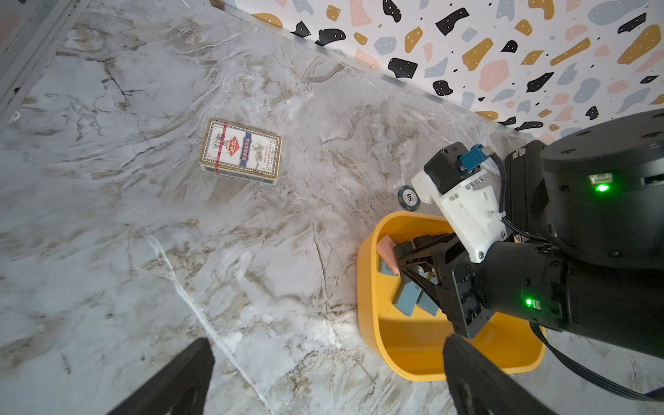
Relative to the claw's center line in the wrist camera, how far up or down is the storage box located at x=240, y=151 in inches?
Answer:
1.0 inches up.
Along the approach axis only, how far from the fingertips to the poker chip located at x=409, y=199 in inches?
Answer:
10.8 inches.
Please estimate how far the storage box located at x=240, y=151 lies ahead of the gripper tips along its pointing axis. Give it in inches.
Answer:
8.8 inches.
Before grasping the storage box located at x=240, y=151, does the gripper need to go left?
Answer:
Yes.
My fingers vs the poker chip located at x=409, y=199: how far apart, left to right in inches?
Answer:
5.0 inches right.
